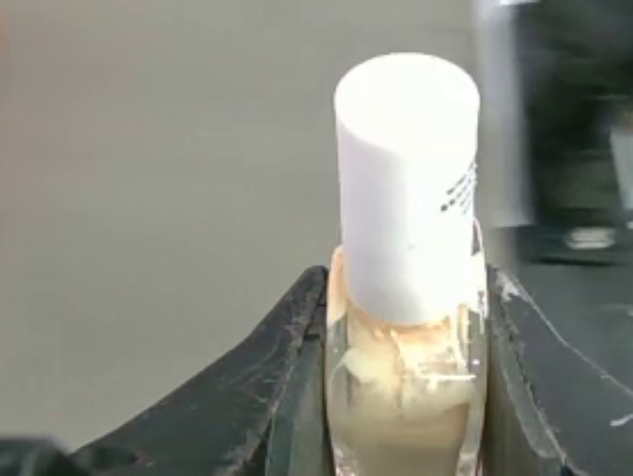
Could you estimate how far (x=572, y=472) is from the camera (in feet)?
0.234

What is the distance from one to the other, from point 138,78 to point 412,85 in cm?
46.5

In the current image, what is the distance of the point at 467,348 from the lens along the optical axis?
0.363 ft

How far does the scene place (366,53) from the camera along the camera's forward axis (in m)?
0.567

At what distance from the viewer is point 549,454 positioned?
0.077 m

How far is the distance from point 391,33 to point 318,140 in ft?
0.345

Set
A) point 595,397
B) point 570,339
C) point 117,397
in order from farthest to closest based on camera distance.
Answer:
1. point 570,339
2. point 117,397
3. point 595,397

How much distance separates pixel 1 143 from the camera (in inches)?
19.85

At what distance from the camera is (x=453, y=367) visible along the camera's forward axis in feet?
0.357

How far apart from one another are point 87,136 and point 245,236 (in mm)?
109

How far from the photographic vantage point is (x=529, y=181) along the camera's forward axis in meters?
0.515

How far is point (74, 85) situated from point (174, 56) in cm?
6.2

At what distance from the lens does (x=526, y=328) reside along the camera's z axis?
0.380 ft

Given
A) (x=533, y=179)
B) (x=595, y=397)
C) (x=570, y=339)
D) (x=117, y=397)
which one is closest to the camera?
(x=595, y=397)

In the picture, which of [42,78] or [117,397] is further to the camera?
[42,78]

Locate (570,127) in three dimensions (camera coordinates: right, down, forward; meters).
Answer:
(0.146, -0.064, 0.501)

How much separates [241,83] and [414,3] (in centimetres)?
14.0

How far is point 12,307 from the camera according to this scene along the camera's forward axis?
0.454 metres

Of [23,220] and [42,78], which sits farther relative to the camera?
[42,78]

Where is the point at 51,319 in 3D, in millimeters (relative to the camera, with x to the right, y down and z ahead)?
(-128, 39, 453)

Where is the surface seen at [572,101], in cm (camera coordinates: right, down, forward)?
(14.3, -7.6, 48.3)

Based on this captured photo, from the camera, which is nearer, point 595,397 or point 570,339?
point 595,397

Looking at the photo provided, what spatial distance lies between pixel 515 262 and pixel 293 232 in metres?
0.123
